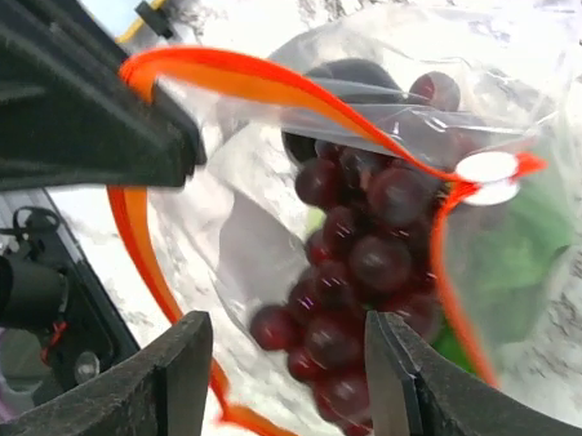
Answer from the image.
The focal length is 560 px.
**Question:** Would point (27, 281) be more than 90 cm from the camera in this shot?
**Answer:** no

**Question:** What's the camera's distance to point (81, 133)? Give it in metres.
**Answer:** 0.13 m

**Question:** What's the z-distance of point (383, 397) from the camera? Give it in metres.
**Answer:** 0.12 m

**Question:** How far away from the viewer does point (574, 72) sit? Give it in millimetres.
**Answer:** 330 mm

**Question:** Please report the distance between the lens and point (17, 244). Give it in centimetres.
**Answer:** 58 cm

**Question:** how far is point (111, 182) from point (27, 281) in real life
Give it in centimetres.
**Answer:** 40 cm

